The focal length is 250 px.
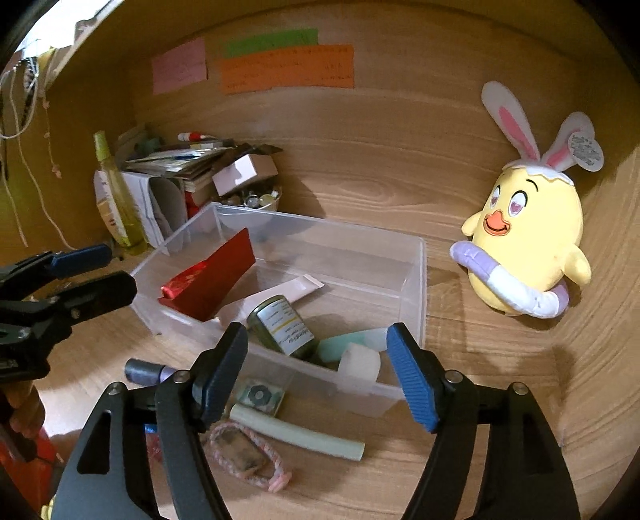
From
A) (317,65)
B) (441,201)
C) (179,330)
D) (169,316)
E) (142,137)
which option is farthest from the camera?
(142,137)

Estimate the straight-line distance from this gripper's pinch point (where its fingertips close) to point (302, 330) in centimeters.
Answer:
6.6

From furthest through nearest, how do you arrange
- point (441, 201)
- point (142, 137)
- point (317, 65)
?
1. point (142, 137)
2. point (441, 201)
3. point (317, 65)

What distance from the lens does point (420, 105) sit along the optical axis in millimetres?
247

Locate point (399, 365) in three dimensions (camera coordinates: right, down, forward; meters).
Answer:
(0.036, 0.042, 0.095)

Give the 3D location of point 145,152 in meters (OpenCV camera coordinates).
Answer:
(-0.335, -0.224, 0.363)

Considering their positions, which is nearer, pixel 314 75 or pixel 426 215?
pixel 314 75

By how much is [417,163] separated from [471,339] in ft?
0.773

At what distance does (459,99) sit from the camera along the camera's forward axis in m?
0.221

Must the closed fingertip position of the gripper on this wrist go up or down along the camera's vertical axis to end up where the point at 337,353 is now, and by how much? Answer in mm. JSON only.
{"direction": "down", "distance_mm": 36}

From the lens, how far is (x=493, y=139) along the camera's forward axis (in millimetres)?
232

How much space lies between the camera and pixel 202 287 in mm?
231

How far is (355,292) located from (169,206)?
0.283 m

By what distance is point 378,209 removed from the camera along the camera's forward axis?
14.28 inches

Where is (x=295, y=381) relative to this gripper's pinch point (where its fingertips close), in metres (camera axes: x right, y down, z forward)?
(-0.016, 0.046, 0.035)

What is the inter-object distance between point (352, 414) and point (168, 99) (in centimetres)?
55.8

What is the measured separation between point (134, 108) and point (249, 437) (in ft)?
2.048

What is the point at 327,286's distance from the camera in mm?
289

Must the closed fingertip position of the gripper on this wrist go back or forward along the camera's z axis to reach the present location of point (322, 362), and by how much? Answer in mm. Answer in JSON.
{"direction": "forward", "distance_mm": 63}

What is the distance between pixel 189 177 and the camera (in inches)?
11.84

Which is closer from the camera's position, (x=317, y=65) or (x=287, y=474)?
(x=287, y=474)

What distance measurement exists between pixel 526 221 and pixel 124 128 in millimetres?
688

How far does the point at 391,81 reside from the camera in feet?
0.784

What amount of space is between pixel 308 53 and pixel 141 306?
1.189 feet

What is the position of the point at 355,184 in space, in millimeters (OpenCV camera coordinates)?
(59, -122, 351)

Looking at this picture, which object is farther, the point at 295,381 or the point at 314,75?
the point at 314,75

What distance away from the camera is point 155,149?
37.2 centimetres
